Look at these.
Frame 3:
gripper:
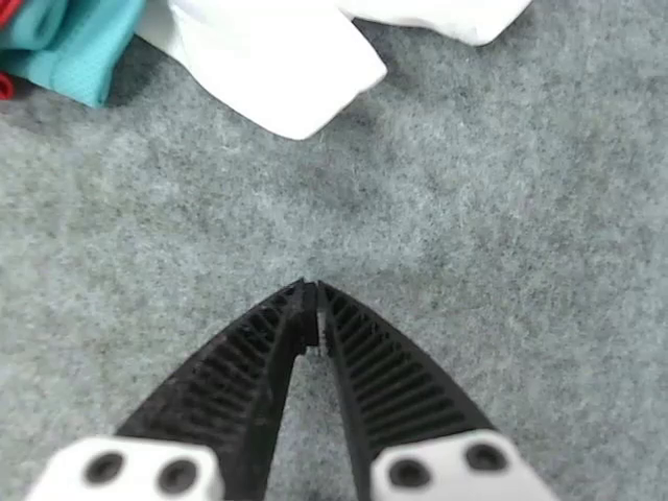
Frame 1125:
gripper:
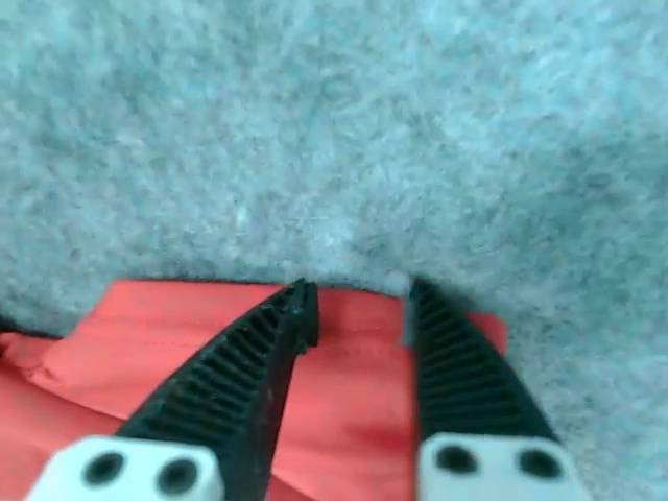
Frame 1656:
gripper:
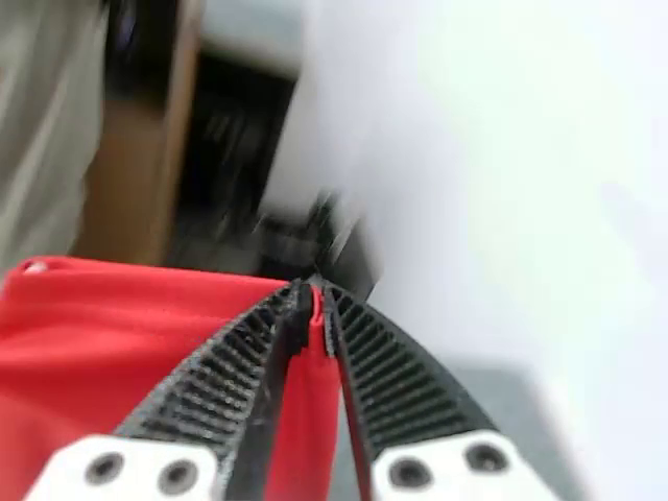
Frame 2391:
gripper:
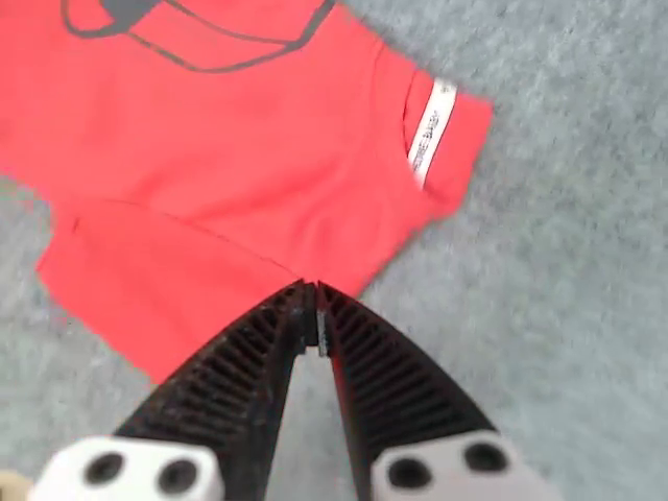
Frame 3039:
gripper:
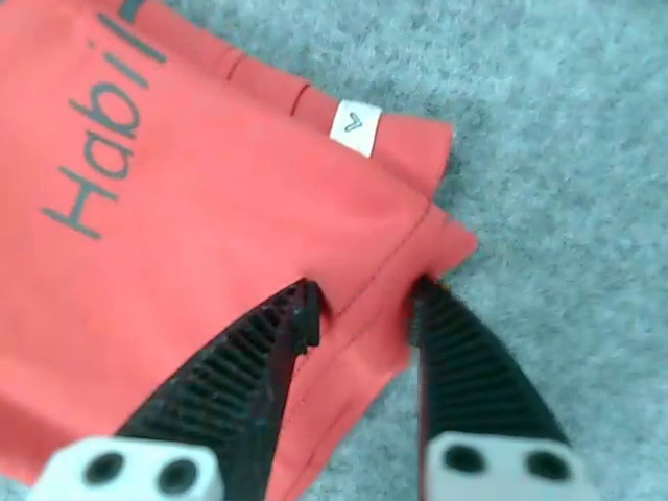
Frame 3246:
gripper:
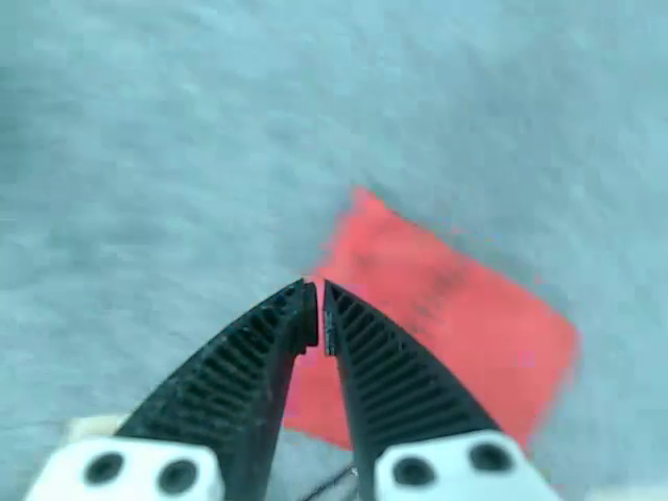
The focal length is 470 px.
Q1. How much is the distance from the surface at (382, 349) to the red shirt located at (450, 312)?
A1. 22 cm

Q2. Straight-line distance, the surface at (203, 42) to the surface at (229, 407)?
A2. 24 cm

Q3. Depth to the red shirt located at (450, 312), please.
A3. 31 cm

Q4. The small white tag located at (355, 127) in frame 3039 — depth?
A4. 12 cm

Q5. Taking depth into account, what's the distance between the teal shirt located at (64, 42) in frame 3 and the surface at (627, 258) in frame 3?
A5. 17 cm

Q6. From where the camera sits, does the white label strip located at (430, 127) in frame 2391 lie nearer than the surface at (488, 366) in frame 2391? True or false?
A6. true

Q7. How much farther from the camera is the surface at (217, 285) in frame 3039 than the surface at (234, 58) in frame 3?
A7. 3 cm

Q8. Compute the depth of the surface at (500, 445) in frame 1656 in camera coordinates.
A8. 8 cm

